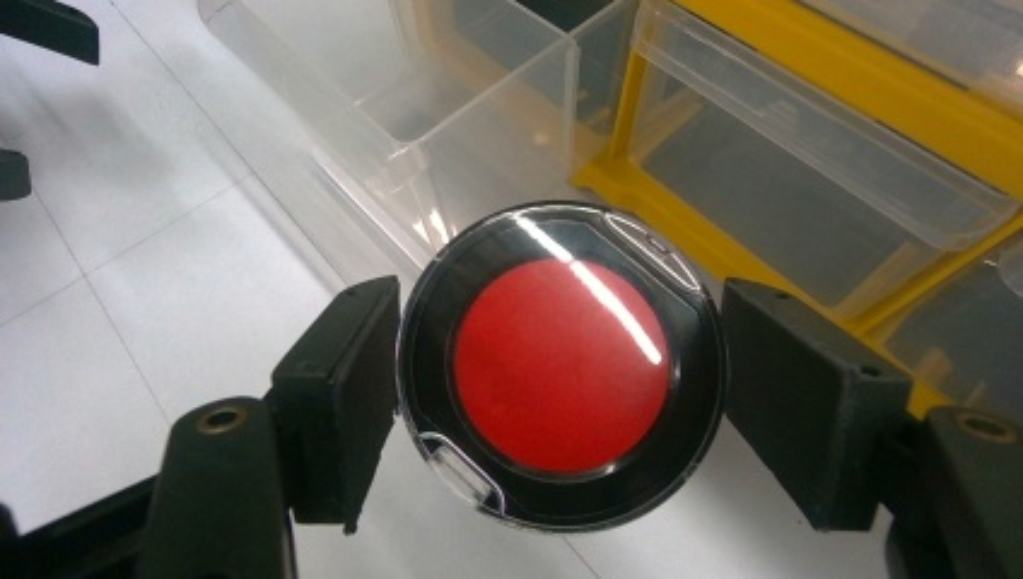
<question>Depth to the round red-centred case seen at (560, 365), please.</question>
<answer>82 mm</answer>
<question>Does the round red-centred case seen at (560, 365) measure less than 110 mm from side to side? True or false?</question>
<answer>true</answer>
